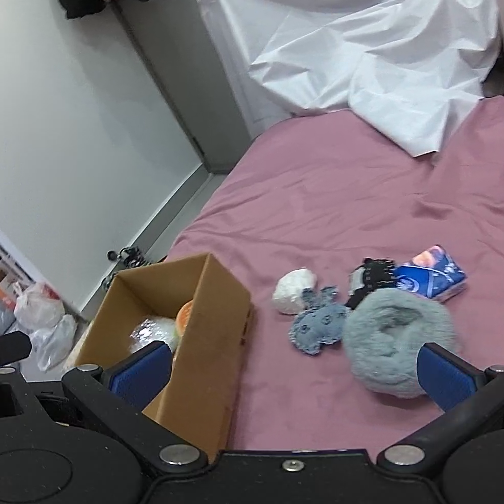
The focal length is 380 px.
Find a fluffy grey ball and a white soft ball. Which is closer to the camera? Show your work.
Fluffy grey ball: pixel (389, 327), depth ≈ 27.1 cm
White soft ball: pixel (286, 299), depth ≈ 39.3 cm
Comparison: 27.1 < 39.3
Closer to the camera: fluffy grey ball
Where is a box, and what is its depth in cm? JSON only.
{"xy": [195, 406], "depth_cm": 30.2}
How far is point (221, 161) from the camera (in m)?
1.778
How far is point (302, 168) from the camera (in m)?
0.601
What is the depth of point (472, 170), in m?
0.440
